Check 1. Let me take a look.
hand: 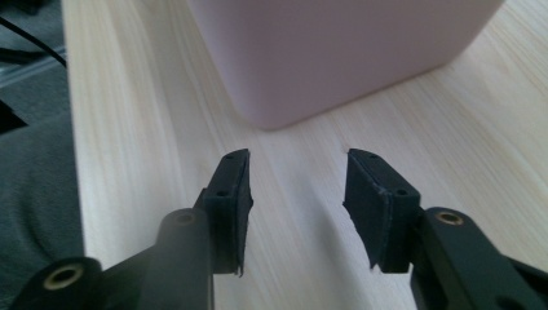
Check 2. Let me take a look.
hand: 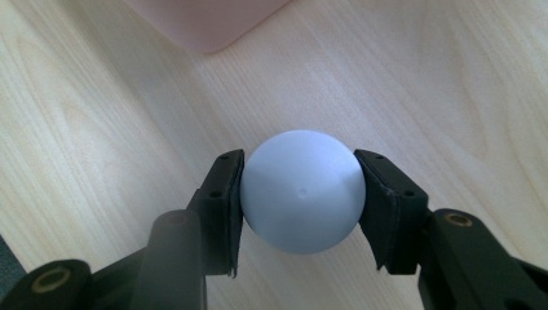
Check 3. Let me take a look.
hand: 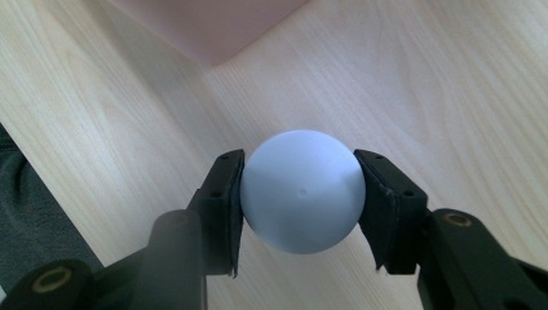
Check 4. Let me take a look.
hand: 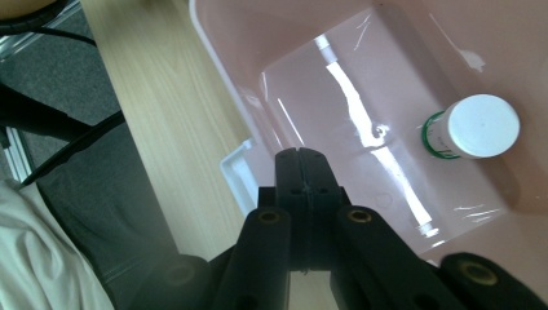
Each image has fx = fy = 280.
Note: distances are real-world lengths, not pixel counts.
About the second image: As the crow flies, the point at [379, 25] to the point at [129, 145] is 6 inches.
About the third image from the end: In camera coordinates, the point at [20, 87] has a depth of 6 inches.
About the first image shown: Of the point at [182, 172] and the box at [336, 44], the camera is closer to the box at [336, 44].
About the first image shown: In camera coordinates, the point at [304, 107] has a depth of 6 inches.
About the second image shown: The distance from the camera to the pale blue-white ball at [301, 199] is 3 inches.
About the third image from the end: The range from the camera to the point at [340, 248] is 6 inches.
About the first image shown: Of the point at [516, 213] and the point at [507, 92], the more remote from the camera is the point at [507, 92].
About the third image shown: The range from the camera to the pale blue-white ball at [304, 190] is 3 inches.
